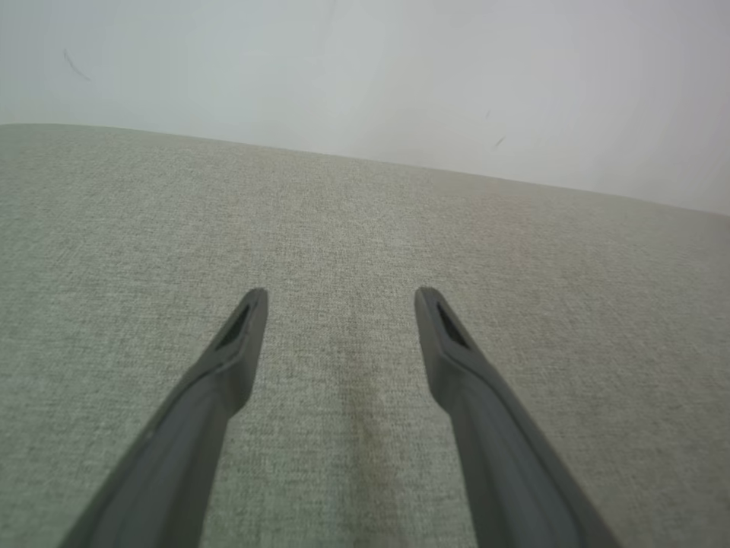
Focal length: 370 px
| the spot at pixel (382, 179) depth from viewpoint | 297 millimeters |
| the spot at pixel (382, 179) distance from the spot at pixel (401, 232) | 87 millimeters |
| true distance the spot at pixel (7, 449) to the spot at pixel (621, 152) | 713 millimeters |
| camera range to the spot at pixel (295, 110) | 457 millimeters |
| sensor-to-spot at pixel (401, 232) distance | 227 millimeters |
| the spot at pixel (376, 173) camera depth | 309 millimeters |
